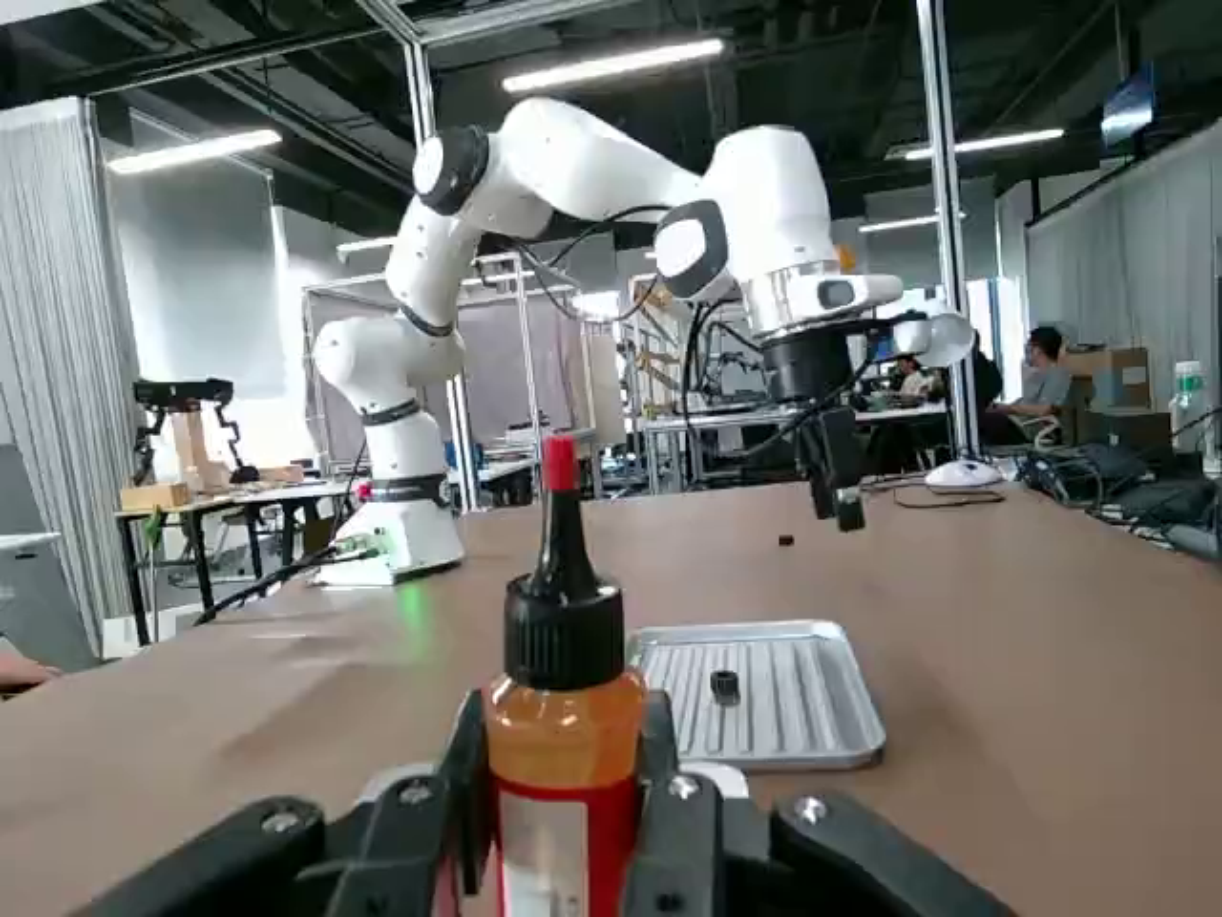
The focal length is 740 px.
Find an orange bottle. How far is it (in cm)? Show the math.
Pixel: (566, 705)
Edges: (501, 677), (640, 677)
Size in the image = 640 - 501 = 139 px
True size ~ 2.5 cm
Depth = focal length * true size / size in the image = 740 * 2.5 / 139 = 13.3 cm
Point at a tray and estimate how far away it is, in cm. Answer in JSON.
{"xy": [804, 715], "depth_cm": 51.8}
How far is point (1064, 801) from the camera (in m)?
0.39
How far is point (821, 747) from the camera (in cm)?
46.7
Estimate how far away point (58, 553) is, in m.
3.47
